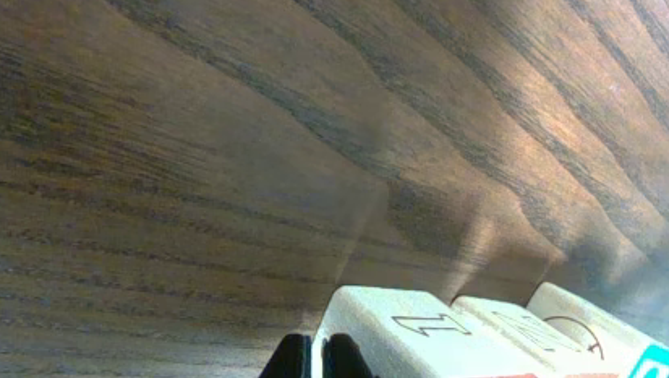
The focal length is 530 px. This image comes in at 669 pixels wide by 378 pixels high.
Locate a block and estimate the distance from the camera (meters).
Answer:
[394, 341], 0.096 meters

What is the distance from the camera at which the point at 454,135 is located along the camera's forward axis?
0.111 m

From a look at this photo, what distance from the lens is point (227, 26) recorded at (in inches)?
2.95

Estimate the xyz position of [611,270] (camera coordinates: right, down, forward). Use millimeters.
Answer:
(92, 27, 178)

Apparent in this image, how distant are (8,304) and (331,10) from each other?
6.5 cm

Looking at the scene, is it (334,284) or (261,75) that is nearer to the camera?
(261,75)

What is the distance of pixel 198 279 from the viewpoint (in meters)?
0.089

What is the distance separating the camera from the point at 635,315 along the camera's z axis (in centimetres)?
20.6

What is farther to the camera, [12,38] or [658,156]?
[658,156]

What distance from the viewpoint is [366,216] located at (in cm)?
10.5

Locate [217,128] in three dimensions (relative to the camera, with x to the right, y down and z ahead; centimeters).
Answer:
(-1.8, -0.9, 8.0)

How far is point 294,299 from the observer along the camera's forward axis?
0.103 metres

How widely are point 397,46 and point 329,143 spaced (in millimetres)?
21

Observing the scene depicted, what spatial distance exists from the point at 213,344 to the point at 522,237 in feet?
0.280

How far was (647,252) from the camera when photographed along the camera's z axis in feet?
0.622

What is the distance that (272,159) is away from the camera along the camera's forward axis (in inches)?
3.47
